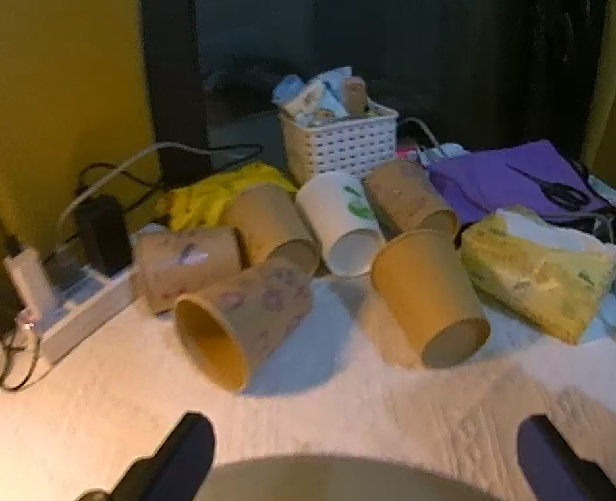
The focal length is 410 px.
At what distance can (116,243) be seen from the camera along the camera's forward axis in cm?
34.8

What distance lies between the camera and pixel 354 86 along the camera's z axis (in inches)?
15.12

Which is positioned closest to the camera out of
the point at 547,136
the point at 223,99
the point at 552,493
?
the point at 552,493

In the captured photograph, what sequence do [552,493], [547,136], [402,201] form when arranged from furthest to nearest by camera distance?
[547,136] → [402,201] → [552,493]

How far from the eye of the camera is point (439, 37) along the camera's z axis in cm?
70.0

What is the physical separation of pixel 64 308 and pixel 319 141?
0.923 feet

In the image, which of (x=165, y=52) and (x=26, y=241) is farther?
(x=165, y=52)

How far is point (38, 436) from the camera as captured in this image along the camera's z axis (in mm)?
233

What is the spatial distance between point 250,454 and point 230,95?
1.336 ft

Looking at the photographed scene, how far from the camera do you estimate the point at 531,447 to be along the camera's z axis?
88mm

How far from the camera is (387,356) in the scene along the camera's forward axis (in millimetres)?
273

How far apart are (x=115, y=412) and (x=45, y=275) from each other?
0.144 metres

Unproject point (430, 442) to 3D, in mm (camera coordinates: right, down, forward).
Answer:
(71, 112, 210)

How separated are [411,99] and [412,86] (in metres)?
0.026

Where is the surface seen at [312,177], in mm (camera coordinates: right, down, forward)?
(4, -72, 397)

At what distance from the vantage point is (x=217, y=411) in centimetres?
24.9

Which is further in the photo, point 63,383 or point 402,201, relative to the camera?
point 402,201

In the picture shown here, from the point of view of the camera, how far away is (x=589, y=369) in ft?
0.764

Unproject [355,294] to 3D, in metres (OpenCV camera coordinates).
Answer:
(0.040, 0.037, 0.336)

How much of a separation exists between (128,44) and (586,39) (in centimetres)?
91.7

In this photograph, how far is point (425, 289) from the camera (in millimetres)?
251

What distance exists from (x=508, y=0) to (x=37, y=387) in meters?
1.119

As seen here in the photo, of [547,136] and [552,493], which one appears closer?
[552,493]
